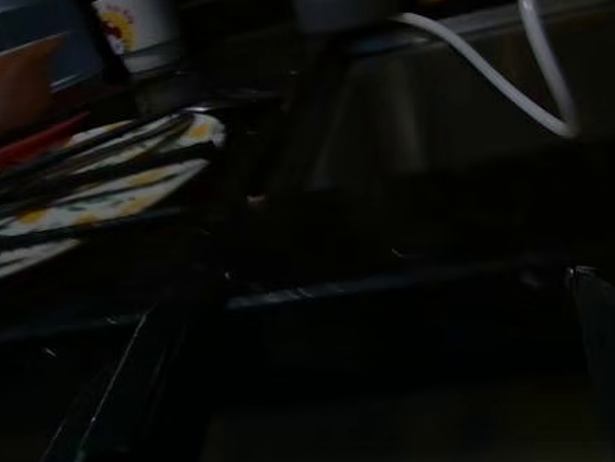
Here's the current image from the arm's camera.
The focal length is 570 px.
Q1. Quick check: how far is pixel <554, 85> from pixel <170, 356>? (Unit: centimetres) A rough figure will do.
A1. 39

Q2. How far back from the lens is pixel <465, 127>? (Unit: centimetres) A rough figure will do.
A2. 56

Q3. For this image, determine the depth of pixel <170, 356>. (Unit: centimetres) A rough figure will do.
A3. 8

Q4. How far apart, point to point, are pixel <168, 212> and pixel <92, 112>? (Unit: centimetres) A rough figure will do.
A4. 23

